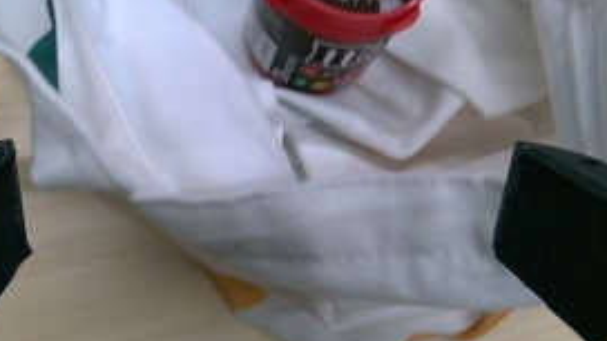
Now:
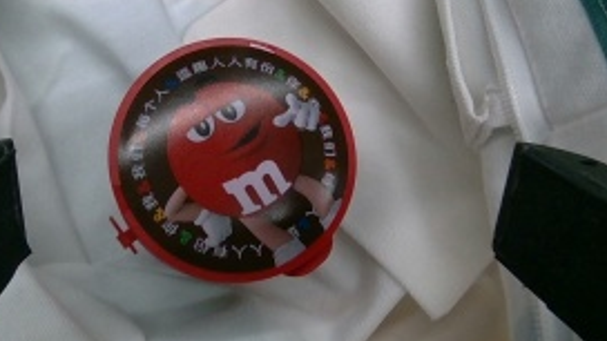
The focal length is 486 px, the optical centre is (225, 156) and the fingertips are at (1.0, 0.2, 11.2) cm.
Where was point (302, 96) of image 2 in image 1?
out of view
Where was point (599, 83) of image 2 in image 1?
out of view
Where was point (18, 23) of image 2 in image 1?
out of view
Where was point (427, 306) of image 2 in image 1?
[482, 107]
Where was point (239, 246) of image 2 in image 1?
out of view
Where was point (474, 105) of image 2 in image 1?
out of view
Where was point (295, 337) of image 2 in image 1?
[376, 125]
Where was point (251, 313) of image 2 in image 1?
[345, 96]
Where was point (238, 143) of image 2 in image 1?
out of view
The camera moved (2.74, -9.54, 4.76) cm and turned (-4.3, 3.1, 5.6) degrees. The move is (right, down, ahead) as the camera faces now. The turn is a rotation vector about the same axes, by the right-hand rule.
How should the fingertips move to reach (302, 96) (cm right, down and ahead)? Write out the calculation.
Same point in image 1: out of view, so can't triangulate
Depth by eye ≈ 12.8 cm
Right of the camera = (x − centre x) × depth ÷ focal length = (302 − 225) × 12.8 ÷ 486 = 2.0 cm
Down from the camera = (y − centre y) × depth ÷ focal length = (96 − 156) × 12.8 ÷ 486 = -1.6 cm
From the fingertips = (right, down, depth) − fingertips = (2.0, -1.6, 12.8) − (1.0, 0.2, 11.2) = (1.0, -1.8, 1.6) cm
Between the fingers? no
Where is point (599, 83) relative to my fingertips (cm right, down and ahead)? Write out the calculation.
Same point in image 1: out of view, so can't triangulate
Depth by eye ≈ 12.5 cm
Right of the camera = (x − centre x) × depth ÷ focal length = (599 − 225) × 12.5 ÷ 486 = 9.6 cm
Down from the camera = (y − centre y) × depth ÷ focal length = (83 − 156) × 12.5 ÷ 486 = -1.9 cm
From the fingertips = (right, down, depth) − fingertips = (9.6, -1.9, 12.5) − (1.0, 0.2, 11.2) = (8.6, -2.1, 1.3) cm
Between the fingers? no
